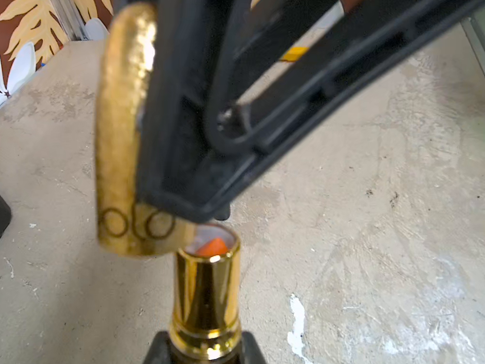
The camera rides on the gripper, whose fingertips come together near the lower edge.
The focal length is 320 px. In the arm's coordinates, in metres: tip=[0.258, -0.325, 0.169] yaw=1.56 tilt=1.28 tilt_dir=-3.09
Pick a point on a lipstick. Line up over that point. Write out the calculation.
Lipstick: at (206, 299)
Where the gripper would land: (207, 350)
Error right in the picture ≈ 0.005 m
Error up in the picture ≈ 0.001 m
Picture right, in the arm's axes = (cos(yaw), sin(yaw)) = (cos(1.56), sin(1.56)) = (0.011, 1.000)
Picture up, in the arm's axes = (-sin(yaw), cos(yaw)) = (-1.000, 0.011)
Move = error right · picture right + error up · picture up = 0.005 · (0.011, 1.000) + 0.001 · (-1.000, 0.011) = (-0.001, 0.005) m
Target = tip + move = (0.258, -0.325) + (-0.001, 0.005) = (0.257, -0.320) m
Distance to move = √((-0.001)² + 0.005²) = 0.005 m
Already lined up (within 0.02 m)? 0.005 < 0.02, so yes
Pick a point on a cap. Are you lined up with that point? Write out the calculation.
Cap: at (121, 124)
Where the gripper would land: (207, 350)
Error right in the picture ≈ 0.000 m
Error up in the picture ≈ 0.008 m
Picture right, in the arm's axes = (cos(yaw), sin(yaw)) = (cos(1.56), sin(1.56)) = (0.011, 1.000)
Picture up, in the arm's axes = (-sin(yaw), cos(yaw)) = (-1.000, 0.011)
Move = error right · picture right + error up · picture up = 0.000 · (0.011, 1.000) + 0.008 · (-1.000, 0.011) = (-0.008, 0.000) m
Target = tip + move = (0.258, -0.325) + (-0.008, 0.000) = (0.250, -0.325) m
Distance to move = √((-0.008)² + 0.000²) = 0.008 m
Lined up (within 0.02 m)? 0.008 < 0.02, so yes
